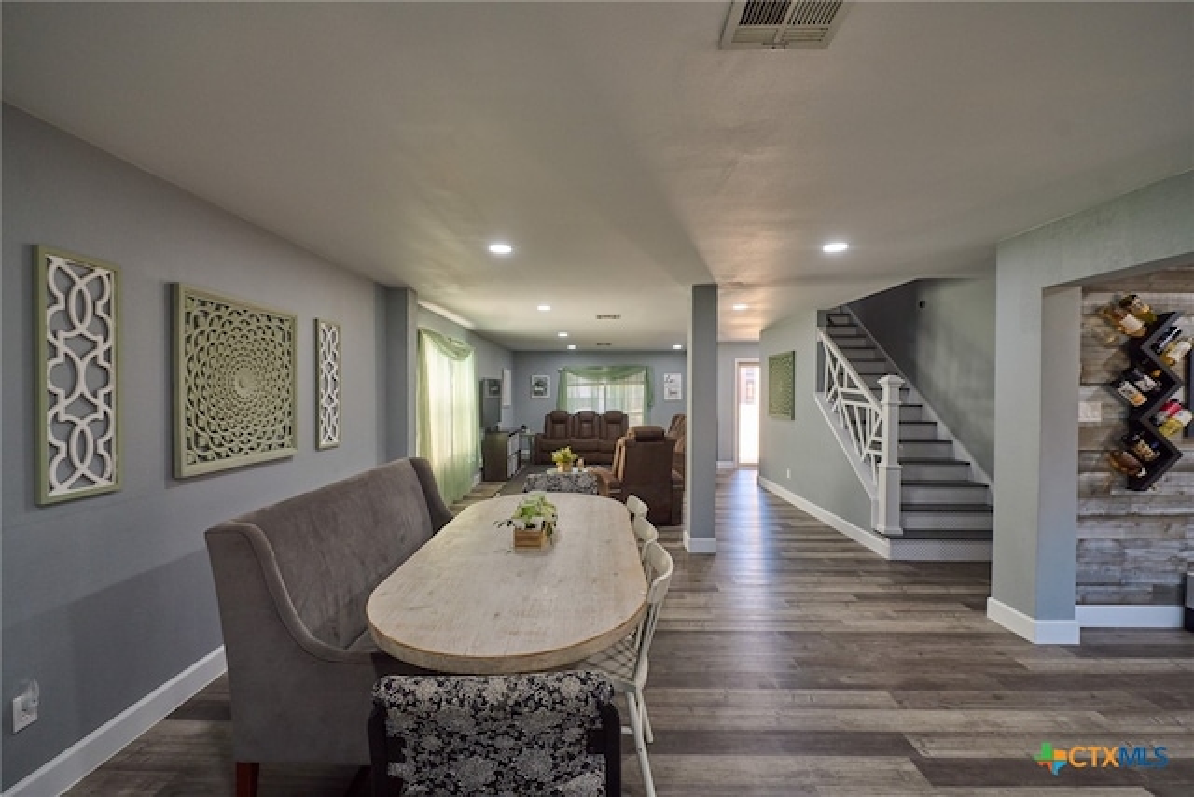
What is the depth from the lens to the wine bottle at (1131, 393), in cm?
306.2
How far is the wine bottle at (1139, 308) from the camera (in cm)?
302.3
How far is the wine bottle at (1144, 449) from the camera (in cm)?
308.1
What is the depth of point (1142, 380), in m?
3.062
